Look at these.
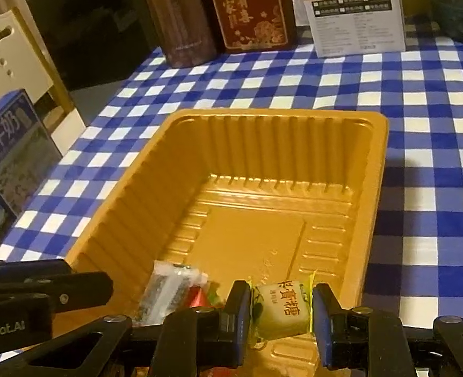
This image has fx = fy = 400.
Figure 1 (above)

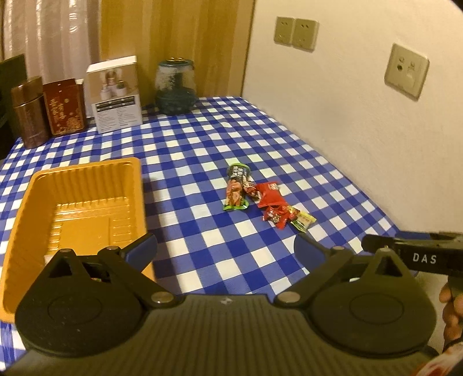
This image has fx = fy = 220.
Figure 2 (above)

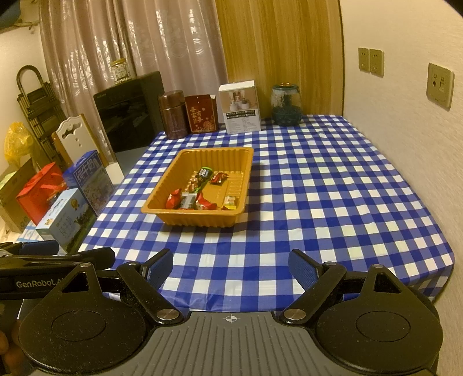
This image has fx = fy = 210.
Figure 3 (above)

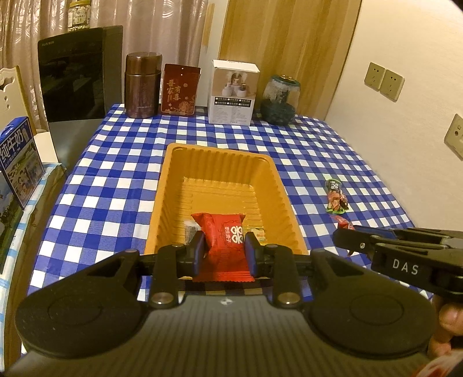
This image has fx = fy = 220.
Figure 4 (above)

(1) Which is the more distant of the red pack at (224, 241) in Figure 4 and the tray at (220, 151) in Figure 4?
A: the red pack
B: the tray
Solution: B
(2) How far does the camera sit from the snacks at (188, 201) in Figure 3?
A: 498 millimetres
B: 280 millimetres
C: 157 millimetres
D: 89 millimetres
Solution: A
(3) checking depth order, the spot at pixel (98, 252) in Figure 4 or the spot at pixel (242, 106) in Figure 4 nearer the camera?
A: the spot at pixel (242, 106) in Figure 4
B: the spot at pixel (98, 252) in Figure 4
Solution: B
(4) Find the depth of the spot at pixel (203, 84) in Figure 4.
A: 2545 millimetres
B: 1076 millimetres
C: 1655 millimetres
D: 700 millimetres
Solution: D
